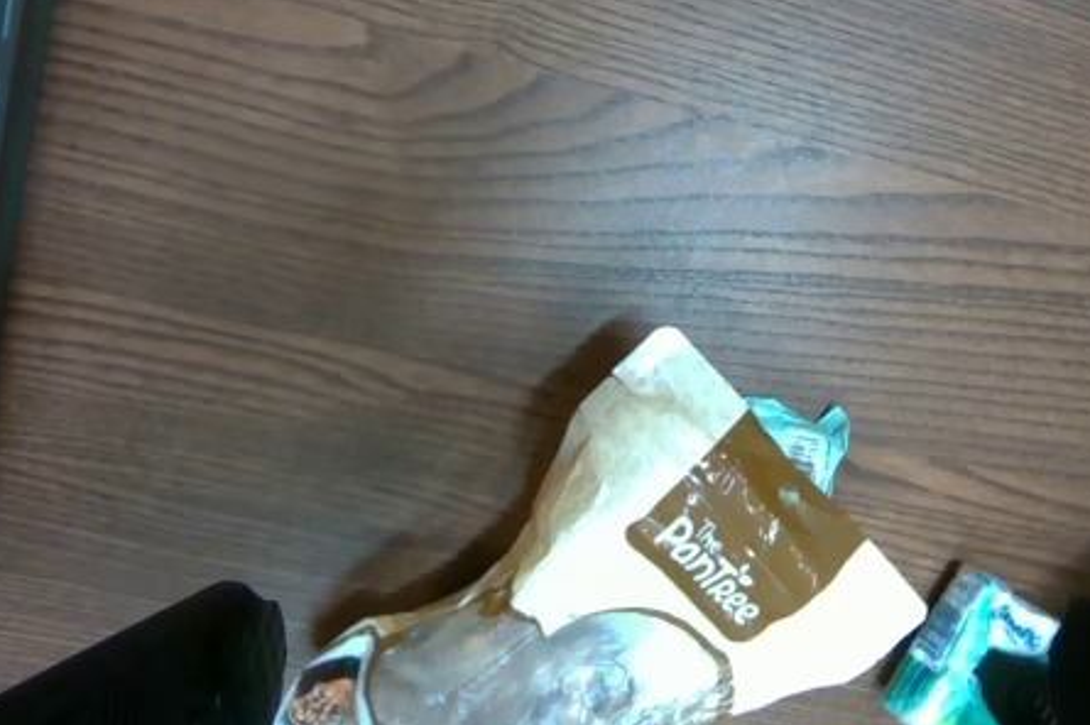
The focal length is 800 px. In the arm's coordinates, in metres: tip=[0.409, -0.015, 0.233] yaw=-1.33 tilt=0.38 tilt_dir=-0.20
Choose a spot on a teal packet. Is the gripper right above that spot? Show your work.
Teal packet: pixel (983, 620)
Where the gripper would land: (558, 364)
Error right in the picture ≈ 0.188 m
Error up in the picture ≈ -0.116 m
Picture right, in the arm's axes = (cos(yaw), sin(yaw)) = (cos(-1.33), sin(-1.33)) = (0.238, -0.971)
Picture up, in the arm's axes = (-sin(yaw), cos(yaw)) = (0.971, 0.238)
Move = error right × picture right + error up × picture up = 0.188 × (0.238, -0.971) + (-0.116) × (0.971, 0.238) = (-0.068, -0.210) m
Goal = tip + move = (0.409, -0.015) + (-0.068, -0.210) = (0.341, -0.225) m
Length of the move = √((-0.068)² + (-0.210)²) = 0.221 m
Lined up (within 0.02 m)? 0.221 ≥ 0.02, so no
